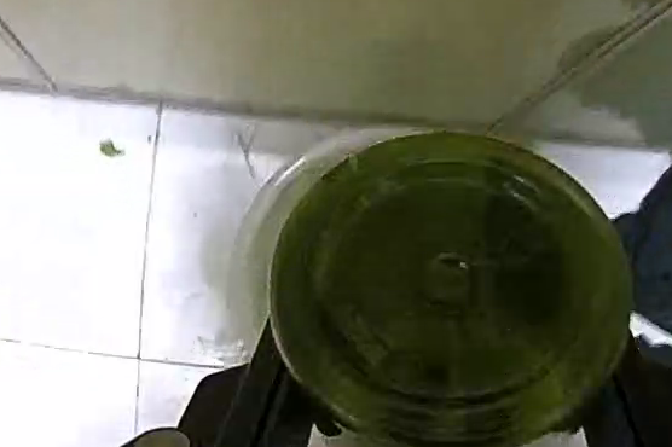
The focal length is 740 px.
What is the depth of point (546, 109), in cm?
52.0
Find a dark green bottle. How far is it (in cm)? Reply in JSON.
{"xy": [449, 283], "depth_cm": 9.1}
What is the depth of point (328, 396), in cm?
8.3
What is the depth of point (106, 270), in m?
0.507
